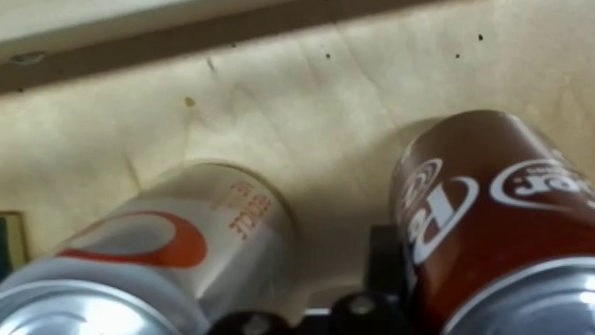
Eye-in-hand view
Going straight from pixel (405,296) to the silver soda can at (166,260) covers 5.2 cm.
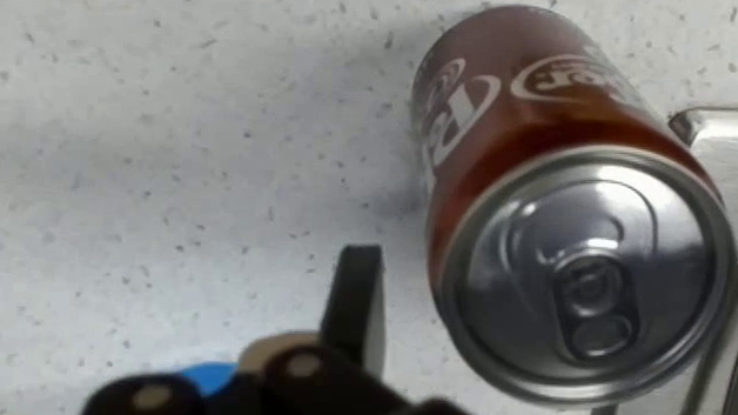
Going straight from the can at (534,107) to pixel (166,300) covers 15.7 cm.
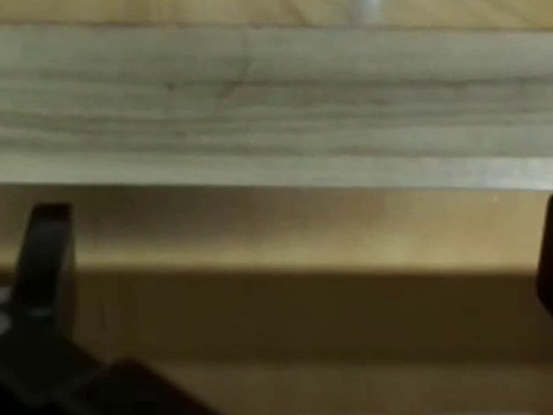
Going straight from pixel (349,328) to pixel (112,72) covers 16.2 cm.
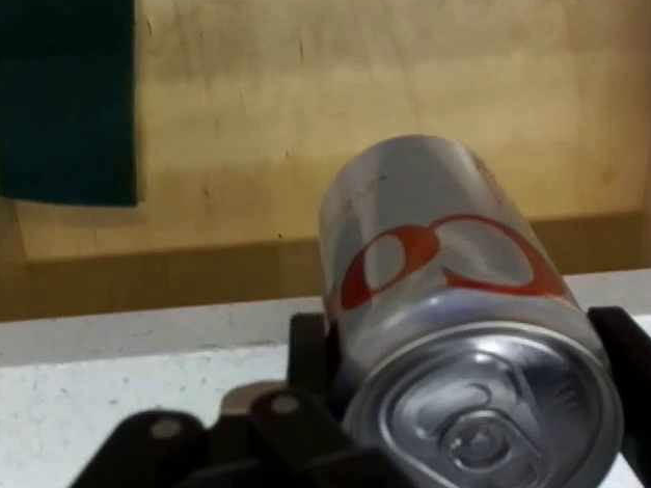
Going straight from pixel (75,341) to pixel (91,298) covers 14.6 cm.
